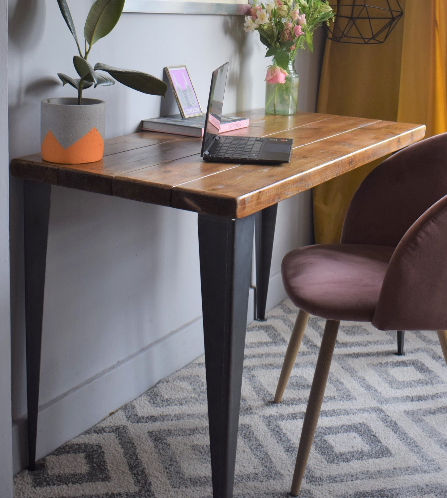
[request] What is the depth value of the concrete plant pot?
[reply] 2.34 m.
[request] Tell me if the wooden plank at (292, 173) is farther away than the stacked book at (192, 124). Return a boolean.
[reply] False
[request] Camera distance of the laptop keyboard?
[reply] 2.55 m.
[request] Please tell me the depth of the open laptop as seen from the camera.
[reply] 2.61 m.
